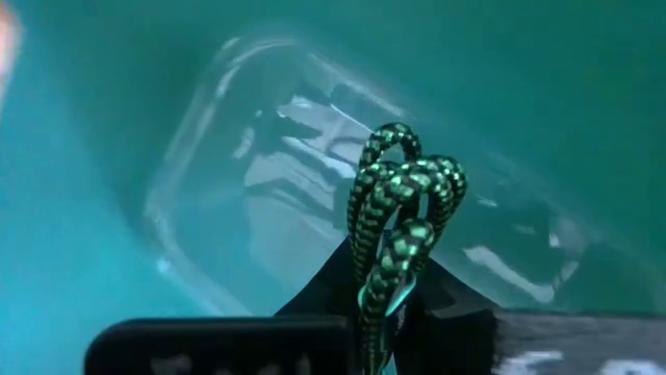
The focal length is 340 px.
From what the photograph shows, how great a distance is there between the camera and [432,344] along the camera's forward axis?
0.180ft

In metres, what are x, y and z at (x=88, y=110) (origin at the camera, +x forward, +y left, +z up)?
(0.124, 0.093, 0.029)

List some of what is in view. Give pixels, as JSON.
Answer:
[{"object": "dark green cable", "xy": [401, 225]}]

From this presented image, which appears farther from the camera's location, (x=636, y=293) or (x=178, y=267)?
(x=178, y=267)

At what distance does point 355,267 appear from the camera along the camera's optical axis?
78 millimetres

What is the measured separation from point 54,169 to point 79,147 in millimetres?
11

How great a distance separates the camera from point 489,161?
139mm

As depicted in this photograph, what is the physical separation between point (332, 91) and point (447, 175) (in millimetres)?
93

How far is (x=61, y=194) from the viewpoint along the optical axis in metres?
0.132

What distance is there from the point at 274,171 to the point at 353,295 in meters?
0.106

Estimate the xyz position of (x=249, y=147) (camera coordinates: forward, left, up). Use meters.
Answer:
(0.162, 0.043, 0.020)

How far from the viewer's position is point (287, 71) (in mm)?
149

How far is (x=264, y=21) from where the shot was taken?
0.472 feet

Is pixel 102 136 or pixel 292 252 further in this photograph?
pixel 292 252

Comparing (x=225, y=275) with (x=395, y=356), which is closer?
(x=395, y=356)

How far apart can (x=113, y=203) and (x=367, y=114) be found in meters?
0.125

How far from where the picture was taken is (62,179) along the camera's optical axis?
0.423ft

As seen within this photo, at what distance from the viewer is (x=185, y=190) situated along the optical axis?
0.566 ft
